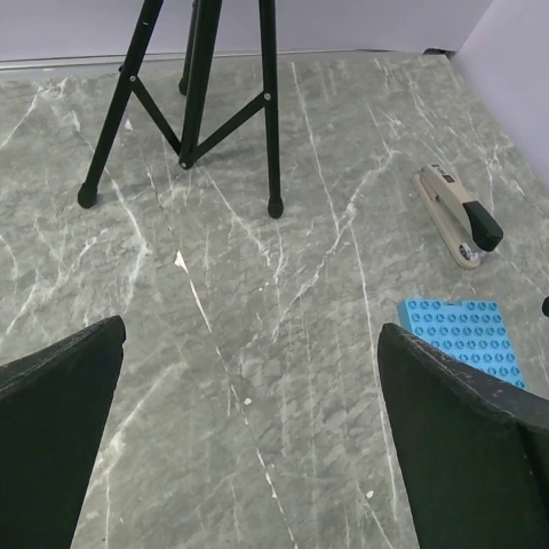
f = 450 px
the tripod located at 193,113 depth from viewpoint = 18 inches
the stapler located at 453,208 est. width = 2 inches
